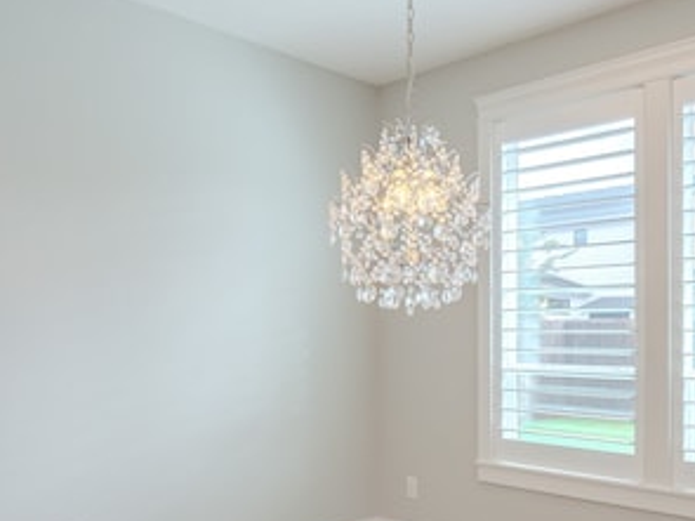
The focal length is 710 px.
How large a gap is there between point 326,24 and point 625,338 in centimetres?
217

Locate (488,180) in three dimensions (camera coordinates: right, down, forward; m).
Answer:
(0.78, -0.43, 3.87)

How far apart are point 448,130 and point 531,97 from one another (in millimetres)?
598

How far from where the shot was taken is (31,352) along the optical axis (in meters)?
3.30

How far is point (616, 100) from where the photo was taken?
3302 mm

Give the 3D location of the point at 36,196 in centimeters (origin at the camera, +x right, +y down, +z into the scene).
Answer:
(-128, -25, 339)

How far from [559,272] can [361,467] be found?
1.81 metres

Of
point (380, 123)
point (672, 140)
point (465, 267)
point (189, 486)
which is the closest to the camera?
point (465, 267)

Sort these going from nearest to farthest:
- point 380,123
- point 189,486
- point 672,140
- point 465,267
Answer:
point 465,267 < point 672,140 < point 189,486 < point 380,123

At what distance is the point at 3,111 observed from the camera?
11.0 ft

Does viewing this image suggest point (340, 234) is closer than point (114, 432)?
Yes

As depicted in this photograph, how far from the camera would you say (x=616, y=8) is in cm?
334

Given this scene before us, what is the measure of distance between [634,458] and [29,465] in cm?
265

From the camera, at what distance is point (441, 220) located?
7.12 feet

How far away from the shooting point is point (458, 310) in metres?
4.02

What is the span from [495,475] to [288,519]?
1.22 meters

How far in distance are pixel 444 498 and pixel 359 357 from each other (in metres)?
1.02

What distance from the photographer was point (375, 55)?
4173 mm

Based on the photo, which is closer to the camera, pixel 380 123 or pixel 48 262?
pixel 48 262

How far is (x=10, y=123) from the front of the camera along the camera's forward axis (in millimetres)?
3358

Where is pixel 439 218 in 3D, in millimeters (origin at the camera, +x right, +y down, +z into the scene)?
(287, -125, 2165)

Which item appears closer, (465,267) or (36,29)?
(465,267)

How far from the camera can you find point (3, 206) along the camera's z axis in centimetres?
331
